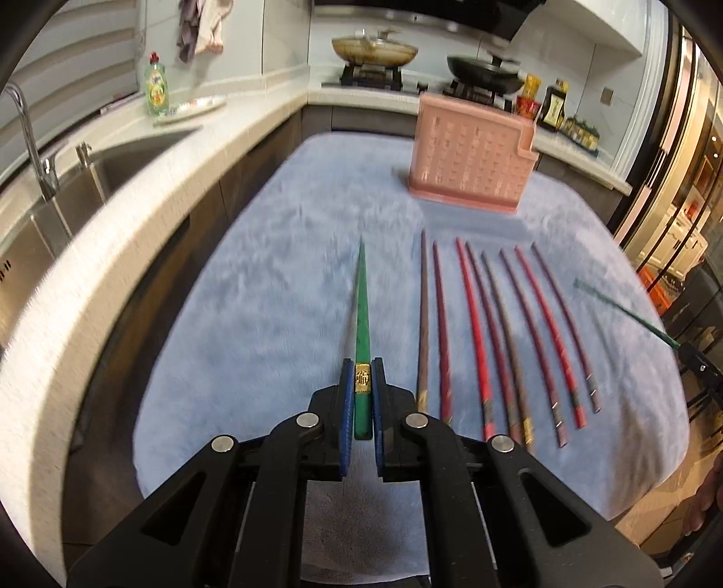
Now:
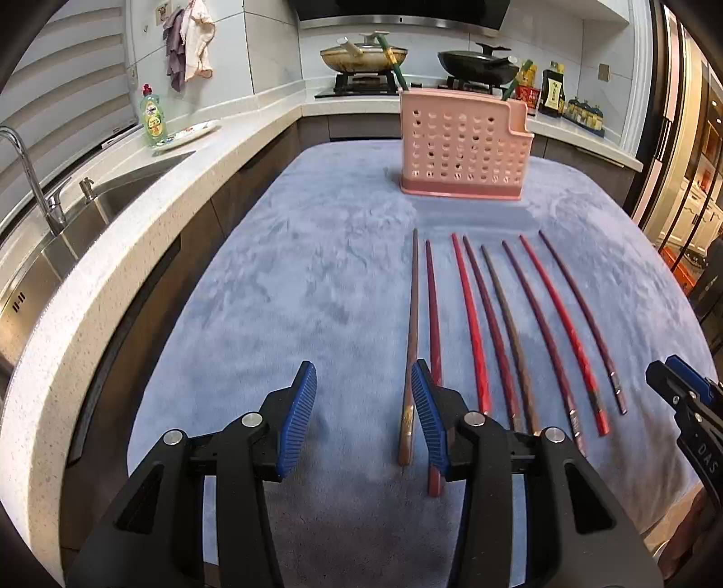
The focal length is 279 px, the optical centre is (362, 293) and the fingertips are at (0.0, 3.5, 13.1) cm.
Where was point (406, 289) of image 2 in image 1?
[416, 286]
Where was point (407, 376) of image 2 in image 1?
[420, 365]
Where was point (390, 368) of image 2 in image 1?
[404, 357]
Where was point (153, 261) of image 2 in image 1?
[164, 237]
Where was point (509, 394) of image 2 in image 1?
[504, 386]
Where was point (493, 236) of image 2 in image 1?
[492, 245]
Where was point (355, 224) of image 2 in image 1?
[367, 219]
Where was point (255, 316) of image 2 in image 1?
[274, 301]
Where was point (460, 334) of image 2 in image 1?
[463, 331]
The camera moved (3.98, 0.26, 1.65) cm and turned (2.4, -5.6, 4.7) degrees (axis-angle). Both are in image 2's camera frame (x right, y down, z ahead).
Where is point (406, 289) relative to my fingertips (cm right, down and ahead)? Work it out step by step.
Match in image 1: (416, 286)
Lens distortion: small
Without the rotation = (416, 286) rotated by (-2.4, 5.6, -4.7) degrees = (445, 292)
Parallax in x = 445 - 406 = 39 px
Pixels from centre = 445 - 362 = 83 px
Depth = (focal length × move right - pixels from centre × move ahead) / parallax = (279 × 3.98 - 83 × 1.65) / 39 = (1110.42 - 136.95) / 39 = 973.47 / 39 = 25.0 cm
Right of the camera = (x - centre x) × depth / focal length = (406 - 362) × 25.0 / 279 = 3.9 cm
Down from the camera = (y - centre y) × depth / focal length = (289 - 293) × 25.0 / 279 = -0.4 cm
From the fingertips = (right, down, depth) - fingertips = (3.9, -0.4, 25.0) - (0.0, 3.5, 13.1) = (3.9, -3.9, 11.9) cm
Would closing now pinch that exact spot? no
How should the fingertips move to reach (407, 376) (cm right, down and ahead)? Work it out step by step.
Match in image 1: (420, 365)
Lens distortion: small
Without the rotation = (420, 365) rotated by (-2.4, 5.6, -4.7) degrees = (456, 373)
Parallax in x = 456 - 407 = 49 px
Pixels from centre = 456 - 362 = 94 px
Depth = (focal length × move right - pixels from centre × move ahead) / parallax = (279 × 3.98 - 94 × 1.65) / 49 = (1110.42 - 155.1) / 49 = 955.32 / 49 = 19.5 cm
Right of the camera ≈ 3.3 cm
Down from the camera ≈ 6.0 cm
From the fingertips = (right, down, depth) - fingertips = (3.3, 6.0, 19.5) - (0.0, 3.5, 13.1) = (3.3, 2.5, 6.4) cm
Would closing now pinch that exact spot? no
